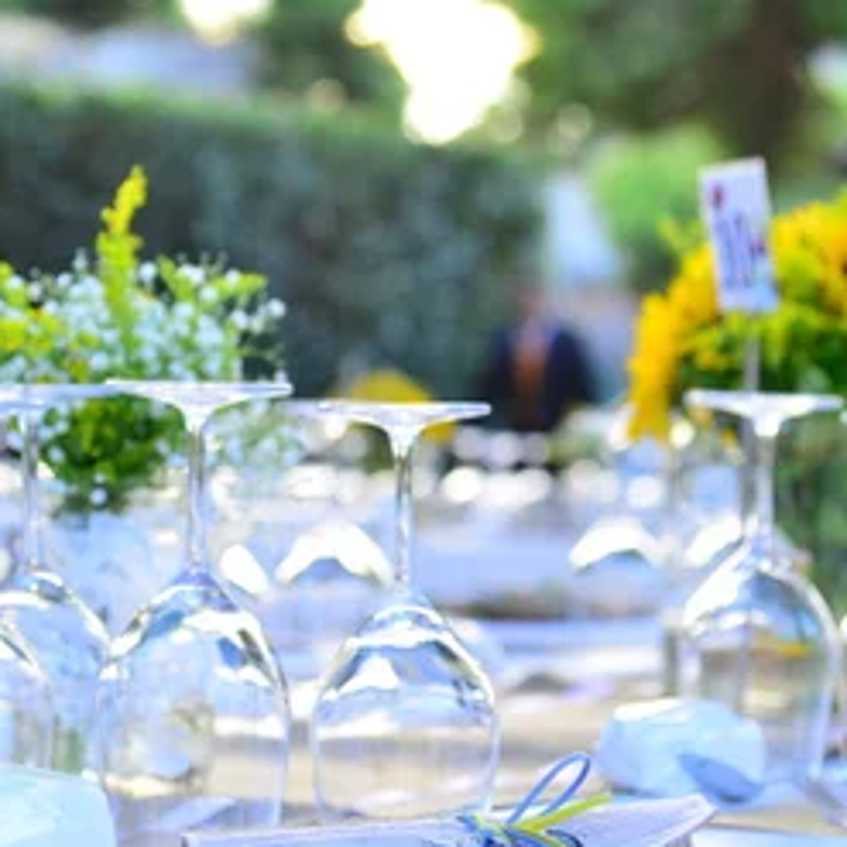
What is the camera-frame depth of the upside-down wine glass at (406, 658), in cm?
199.0
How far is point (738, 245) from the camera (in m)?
2.87
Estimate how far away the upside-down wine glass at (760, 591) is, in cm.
240.2
